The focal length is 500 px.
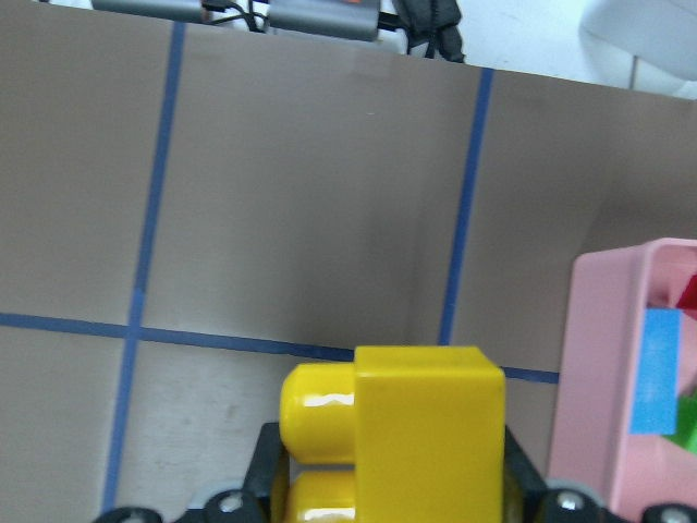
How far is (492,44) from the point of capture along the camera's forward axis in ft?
1.56

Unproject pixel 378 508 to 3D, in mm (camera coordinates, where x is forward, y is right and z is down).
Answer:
(129, 7, 63)

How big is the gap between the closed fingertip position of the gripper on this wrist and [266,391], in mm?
250

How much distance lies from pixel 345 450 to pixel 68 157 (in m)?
0.35

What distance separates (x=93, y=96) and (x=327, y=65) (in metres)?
0.18

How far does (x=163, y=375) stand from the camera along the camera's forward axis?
0.39m

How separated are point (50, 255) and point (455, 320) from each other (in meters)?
0.32

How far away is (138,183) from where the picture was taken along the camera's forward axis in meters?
0.38

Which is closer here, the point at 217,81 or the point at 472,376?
the point at 472,376

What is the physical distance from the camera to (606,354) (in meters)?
0.34

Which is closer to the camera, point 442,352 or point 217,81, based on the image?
point 442,352

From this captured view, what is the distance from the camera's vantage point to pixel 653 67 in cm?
48.6

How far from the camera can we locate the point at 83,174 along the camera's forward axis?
38.1 cm

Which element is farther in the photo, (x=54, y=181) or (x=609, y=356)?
(x=54, y=181)

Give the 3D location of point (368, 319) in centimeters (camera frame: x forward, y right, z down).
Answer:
(39.8, 1.4, 4.4)

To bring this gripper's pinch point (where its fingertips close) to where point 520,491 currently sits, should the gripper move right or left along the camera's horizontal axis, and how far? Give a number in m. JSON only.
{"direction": "right", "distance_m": 0.027}

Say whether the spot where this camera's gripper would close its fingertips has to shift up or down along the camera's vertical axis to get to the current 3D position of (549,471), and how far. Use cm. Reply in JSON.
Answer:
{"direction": "down", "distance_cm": 10.9}

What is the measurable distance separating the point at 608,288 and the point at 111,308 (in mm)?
361

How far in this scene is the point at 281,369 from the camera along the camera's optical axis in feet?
1.29

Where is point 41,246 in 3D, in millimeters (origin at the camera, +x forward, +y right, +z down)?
(381, -234, -13)

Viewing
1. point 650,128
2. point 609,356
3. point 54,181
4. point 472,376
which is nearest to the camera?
point 472,376

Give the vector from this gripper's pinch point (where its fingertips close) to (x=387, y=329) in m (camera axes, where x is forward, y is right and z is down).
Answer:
(0.239, 0.016, -0.005)

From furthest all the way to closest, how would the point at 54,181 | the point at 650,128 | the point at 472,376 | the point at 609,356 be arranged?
the point at 650,128 → the point at 54,181 → the point at 609,356 → the point at 472,376

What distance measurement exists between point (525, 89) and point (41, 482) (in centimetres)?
48.4

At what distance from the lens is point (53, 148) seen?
1.245 ft

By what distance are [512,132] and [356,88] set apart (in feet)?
0.42

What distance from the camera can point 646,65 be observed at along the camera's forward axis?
48.6 cm
